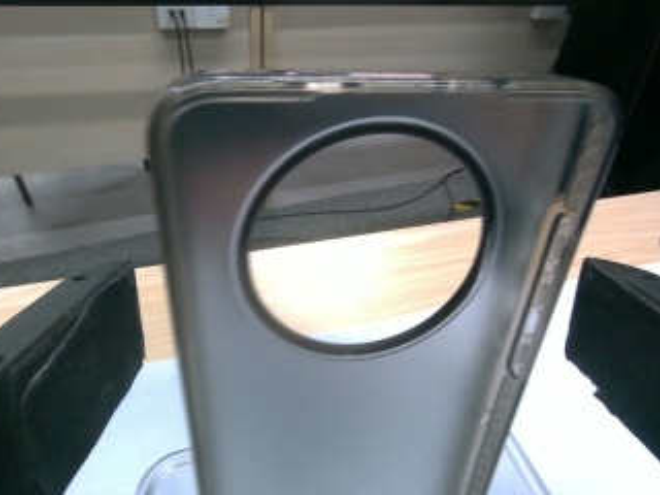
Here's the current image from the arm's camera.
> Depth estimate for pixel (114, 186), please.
~168.2 cm
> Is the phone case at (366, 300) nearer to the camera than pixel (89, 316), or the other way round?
pixel (89, 316)
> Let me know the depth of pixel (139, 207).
~158.5 cm
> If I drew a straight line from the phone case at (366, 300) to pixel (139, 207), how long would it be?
~150.1 cm
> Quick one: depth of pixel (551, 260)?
~9.1 cm
